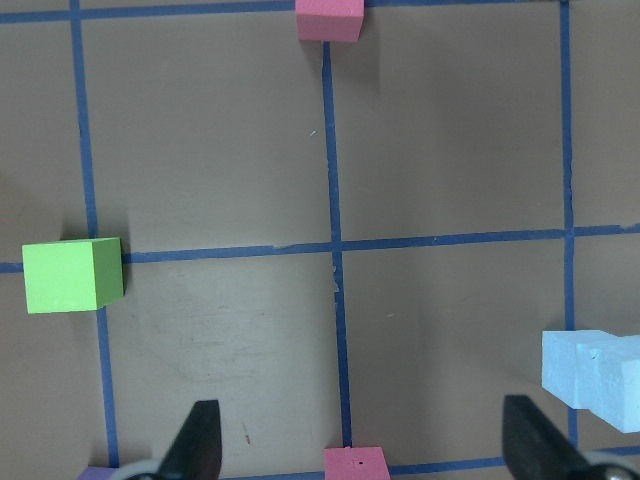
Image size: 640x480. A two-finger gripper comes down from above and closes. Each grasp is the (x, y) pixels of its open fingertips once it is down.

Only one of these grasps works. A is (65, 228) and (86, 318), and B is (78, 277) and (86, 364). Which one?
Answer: A

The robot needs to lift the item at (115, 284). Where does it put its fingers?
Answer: [[72, 228], [79, 316]]

